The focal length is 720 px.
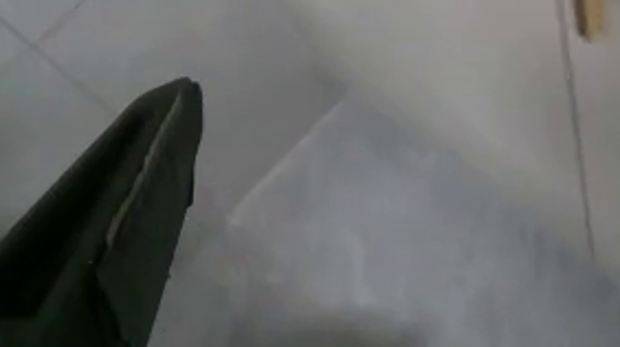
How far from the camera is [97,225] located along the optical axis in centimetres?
11.2

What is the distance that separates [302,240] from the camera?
964mm

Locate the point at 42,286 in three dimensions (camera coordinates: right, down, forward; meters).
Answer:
(-0.035, 0.015, 0.106)

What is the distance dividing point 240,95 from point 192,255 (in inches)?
11.35

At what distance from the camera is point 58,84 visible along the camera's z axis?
0.70 metres

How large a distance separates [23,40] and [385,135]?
45.8 centimetres

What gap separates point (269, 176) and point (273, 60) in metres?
0.19

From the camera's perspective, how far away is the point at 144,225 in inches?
4.74

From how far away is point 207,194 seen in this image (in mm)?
937

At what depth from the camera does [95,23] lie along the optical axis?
2.256ft

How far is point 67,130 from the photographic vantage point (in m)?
0.74

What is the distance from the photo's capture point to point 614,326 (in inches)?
28.90

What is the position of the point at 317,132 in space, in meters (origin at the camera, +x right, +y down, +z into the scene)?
(0.015, -0.054, 0.973)

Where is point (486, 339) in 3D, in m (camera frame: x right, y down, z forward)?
(0.201, 0.187, 0.799)

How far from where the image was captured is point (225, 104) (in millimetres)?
839
